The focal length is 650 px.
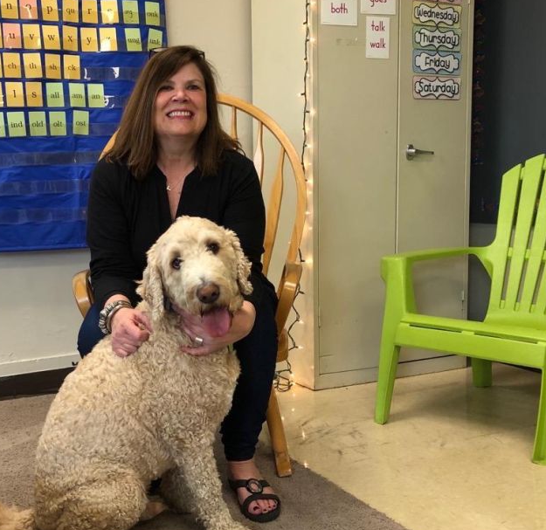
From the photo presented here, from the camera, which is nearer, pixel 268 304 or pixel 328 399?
pixel 268 304

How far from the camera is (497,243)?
103 inches

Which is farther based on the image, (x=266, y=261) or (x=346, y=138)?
(x=346, y=138)

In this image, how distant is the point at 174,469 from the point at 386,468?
684 millimetres

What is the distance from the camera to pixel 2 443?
7.26 feet

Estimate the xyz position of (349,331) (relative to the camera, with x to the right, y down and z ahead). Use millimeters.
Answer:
(327, 286, 2784)

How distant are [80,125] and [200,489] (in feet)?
5.70

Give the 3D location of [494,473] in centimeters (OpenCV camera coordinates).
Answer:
(66, 62, 192)

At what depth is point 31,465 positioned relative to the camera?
79.2 inches

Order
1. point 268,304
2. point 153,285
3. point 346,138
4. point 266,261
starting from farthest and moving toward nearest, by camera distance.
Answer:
point 346,138, point 266,261, point 268,304, point 153,285

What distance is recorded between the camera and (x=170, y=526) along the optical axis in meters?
1.64

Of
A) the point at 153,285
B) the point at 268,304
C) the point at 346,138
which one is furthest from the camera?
the point at 346,138

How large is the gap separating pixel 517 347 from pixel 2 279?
201 centimetres

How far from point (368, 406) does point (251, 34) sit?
1.76m

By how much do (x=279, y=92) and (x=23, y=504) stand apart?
1.90m

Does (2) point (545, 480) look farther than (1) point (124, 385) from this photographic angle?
Yes

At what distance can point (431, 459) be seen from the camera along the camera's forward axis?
2.03 meters

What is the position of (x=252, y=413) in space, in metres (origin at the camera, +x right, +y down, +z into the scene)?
(-0.06, 0.41, 1.77)

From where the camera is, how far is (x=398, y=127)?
9.15ft

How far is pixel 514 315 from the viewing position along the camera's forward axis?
2479 millimetres

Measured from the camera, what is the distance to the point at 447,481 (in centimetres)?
187

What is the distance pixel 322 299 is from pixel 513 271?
766 mm

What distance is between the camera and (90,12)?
268 centimetres
